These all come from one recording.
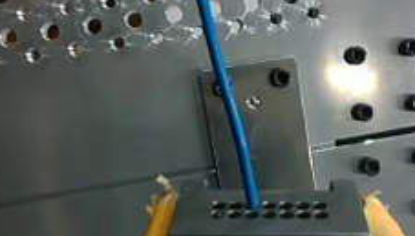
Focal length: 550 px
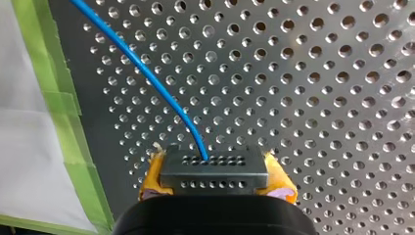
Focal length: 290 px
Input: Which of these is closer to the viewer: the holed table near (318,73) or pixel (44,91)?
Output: the holed table near (318,73)
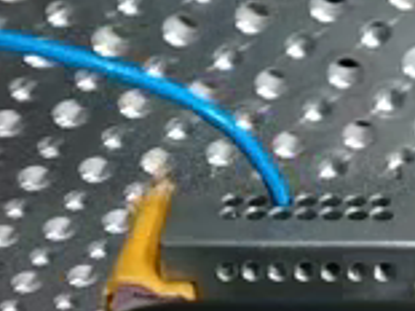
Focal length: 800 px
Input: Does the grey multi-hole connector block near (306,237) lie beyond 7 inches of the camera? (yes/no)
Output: no
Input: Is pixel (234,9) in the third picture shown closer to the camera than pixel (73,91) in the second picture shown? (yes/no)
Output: yes
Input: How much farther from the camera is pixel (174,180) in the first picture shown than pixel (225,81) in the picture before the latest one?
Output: 1.5 inches
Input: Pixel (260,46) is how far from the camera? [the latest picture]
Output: roughly 8.3 inches
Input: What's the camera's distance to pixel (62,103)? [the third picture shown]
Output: roughly 9.2 inches
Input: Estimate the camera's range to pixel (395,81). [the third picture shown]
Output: roughly 8.2 inches
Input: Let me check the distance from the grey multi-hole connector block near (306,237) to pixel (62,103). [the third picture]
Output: roughly 5.3 inches
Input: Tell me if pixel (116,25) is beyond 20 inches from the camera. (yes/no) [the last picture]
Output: no
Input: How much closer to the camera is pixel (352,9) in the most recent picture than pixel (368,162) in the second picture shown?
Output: 2.0 inches
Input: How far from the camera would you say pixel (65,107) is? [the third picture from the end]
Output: roughly 11.1 inches
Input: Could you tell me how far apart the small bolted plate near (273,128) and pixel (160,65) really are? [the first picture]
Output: roughly 2.6 inches
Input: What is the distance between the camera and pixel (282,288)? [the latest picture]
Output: roughly 4.5 inches
